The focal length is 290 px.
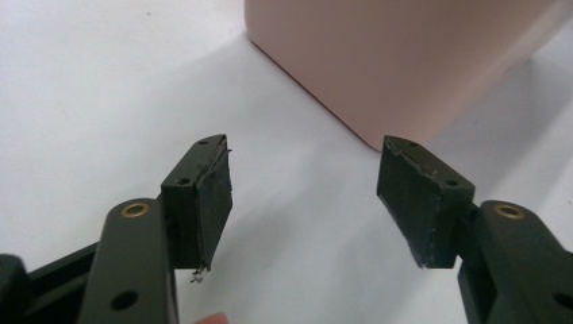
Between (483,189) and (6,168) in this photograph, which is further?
(483,189)

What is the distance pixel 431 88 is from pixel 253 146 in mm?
88

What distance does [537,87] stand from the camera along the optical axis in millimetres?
217

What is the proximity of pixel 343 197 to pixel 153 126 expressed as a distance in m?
0.106

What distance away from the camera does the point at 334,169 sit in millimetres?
154

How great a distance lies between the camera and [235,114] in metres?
0.166

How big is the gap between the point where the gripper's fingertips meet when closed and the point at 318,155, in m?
0.052

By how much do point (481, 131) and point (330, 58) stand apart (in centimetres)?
11.1

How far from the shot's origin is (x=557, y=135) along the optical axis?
192mm

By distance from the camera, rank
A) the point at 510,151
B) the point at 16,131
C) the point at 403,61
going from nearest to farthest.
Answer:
the point at 403,61
the point at 16,131
the point at 510,151

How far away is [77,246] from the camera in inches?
4.67

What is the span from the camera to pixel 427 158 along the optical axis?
0.289 ft

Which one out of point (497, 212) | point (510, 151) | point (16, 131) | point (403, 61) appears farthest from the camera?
point (510, 151)

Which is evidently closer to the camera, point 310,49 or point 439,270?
point 439,270

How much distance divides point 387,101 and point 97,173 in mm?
140

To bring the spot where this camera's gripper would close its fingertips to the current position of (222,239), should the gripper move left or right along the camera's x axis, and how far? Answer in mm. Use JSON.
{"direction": "left", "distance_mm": 33}

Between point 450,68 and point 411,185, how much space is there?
56mm

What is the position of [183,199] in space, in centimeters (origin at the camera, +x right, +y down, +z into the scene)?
(-2.6, 0.9, 7.5)

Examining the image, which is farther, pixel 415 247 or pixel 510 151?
pixel 510 151

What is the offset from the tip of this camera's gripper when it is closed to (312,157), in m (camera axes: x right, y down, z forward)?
(0.009, 0.002, 0.049)

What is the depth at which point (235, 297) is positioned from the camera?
0.380 ft

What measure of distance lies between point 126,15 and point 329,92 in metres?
0.154

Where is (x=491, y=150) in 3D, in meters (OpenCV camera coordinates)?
(0.124, -0.007, 0.177)

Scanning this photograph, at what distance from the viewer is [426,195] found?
80 mm

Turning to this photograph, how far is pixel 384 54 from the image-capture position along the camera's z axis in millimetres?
126

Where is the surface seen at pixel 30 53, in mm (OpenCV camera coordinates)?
(-152, -64, 172)

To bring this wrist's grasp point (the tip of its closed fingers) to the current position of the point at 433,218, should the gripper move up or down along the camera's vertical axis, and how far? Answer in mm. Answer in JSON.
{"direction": "down", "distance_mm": 19}
